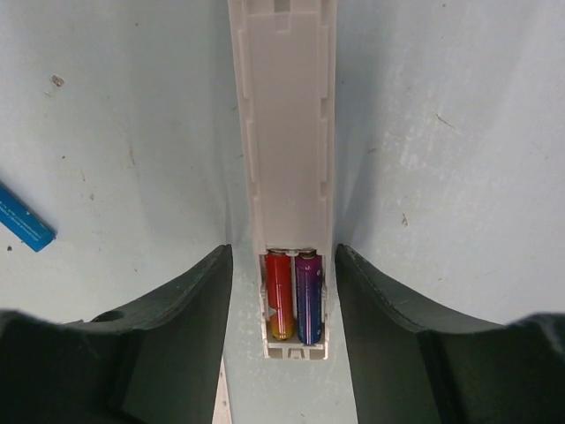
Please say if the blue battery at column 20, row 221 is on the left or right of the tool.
left
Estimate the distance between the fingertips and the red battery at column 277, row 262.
0.7 in
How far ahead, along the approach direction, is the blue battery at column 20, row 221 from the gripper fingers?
0.5 in
